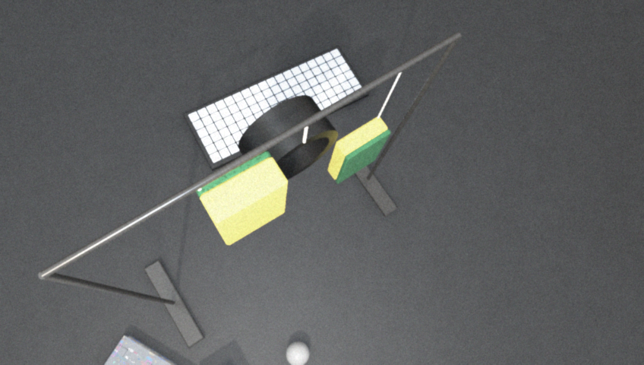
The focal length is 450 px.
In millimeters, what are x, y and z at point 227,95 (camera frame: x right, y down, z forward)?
(-190, -175, 913)

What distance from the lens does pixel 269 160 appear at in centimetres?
40.2

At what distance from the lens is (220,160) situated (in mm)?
871

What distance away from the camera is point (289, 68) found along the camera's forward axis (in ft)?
3.100

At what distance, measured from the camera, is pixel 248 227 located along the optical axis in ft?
1.526

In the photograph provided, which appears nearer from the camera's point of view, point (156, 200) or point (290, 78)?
point (156, 200)

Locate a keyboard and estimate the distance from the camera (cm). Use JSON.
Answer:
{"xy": [257, 96], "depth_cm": 91.5}

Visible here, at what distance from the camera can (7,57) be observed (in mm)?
907

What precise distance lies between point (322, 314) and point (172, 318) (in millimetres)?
261

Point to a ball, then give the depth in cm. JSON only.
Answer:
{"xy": [298, 353], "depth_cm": 75.7}

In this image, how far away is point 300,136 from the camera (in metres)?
0.450

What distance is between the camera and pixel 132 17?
3.151ft

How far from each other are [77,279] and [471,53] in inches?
35.65

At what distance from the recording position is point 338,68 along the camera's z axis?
0.953 meters

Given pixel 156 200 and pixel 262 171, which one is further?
pixel 156 200

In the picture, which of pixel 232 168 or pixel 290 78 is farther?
pixel 290 78

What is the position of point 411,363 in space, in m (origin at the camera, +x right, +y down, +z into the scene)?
(0.160, 0.321, 0.808)

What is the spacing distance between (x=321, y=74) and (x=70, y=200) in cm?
54.0

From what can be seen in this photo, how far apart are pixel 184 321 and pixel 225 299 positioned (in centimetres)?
7.7

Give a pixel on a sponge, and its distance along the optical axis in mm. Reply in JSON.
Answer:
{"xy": [245, 197], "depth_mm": 390}
